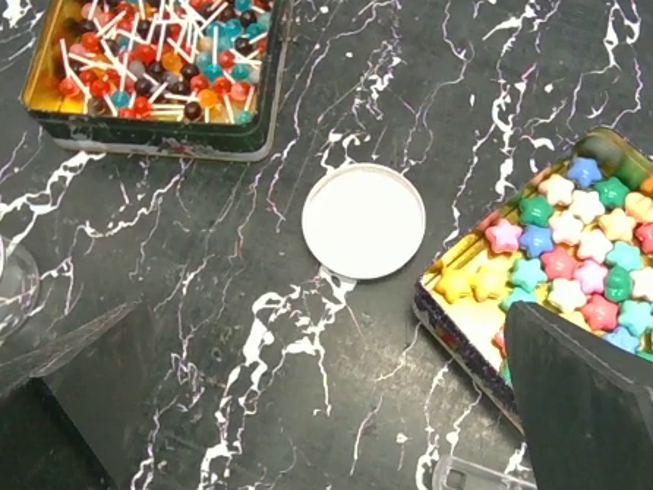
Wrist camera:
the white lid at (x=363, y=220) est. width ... 8.8 centimetres
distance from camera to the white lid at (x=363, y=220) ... 45.1 centimetres
